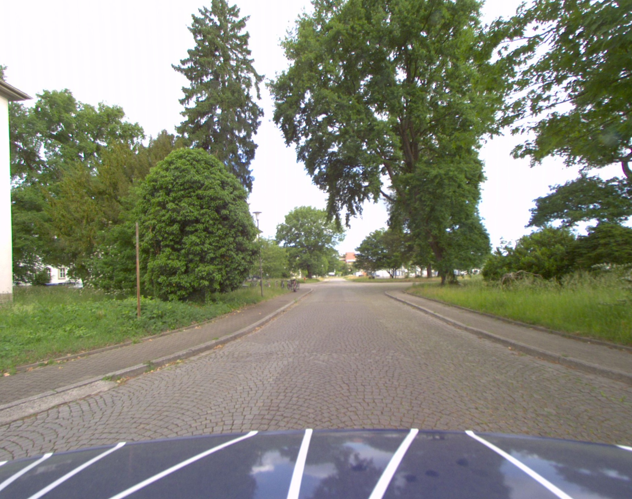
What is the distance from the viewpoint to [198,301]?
510 inches

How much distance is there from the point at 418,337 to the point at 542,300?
4.50 meters

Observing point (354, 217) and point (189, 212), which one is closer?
point (189, 212)

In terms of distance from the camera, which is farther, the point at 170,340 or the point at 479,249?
the point at 479,249

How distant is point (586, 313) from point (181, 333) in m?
10.5

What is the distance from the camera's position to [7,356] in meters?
5.43

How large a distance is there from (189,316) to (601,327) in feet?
35.5

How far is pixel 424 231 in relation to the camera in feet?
85.6

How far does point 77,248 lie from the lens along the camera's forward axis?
733 inches

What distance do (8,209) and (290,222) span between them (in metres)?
54.5

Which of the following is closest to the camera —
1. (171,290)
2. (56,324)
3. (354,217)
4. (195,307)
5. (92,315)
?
(56,324)

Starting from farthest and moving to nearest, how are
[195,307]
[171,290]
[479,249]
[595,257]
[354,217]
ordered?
[354,217], [479,249], [595,257], [195,307], [171,290]

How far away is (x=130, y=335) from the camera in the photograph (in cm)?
749

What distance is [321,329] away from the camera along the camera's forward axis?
9339 millimetres

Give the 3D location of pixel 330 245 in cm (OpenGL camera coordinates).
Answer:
(336, 79, -7446)

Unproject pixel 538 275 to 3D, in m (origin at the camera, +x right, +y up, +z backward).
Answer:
(11.64, -1.42, -16.57)

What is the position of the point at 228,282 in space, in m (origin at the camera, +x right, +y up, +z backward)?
(-3.77, -1.45, -13.27)

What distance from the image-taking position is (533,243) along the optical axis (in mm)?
18172

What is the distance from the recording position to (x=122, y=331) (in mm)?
7343

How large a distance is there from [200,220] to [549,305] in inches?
475

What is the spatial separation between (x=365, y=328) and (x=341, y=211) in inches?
1021

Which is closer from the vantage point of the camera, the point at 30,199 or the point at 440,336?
the point at 440,336

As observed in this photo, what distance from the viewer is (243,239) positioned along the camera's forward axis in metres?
13.8
